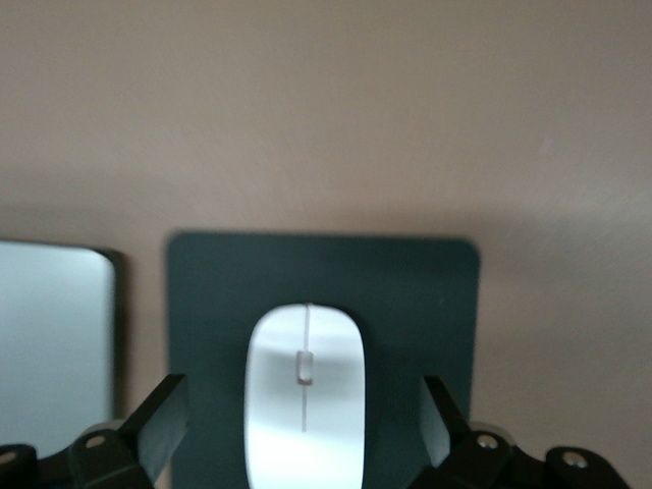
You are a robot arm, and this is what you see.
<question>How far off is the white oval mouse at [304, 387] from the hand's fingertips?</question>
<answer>Around 2.4 cm.</answer>
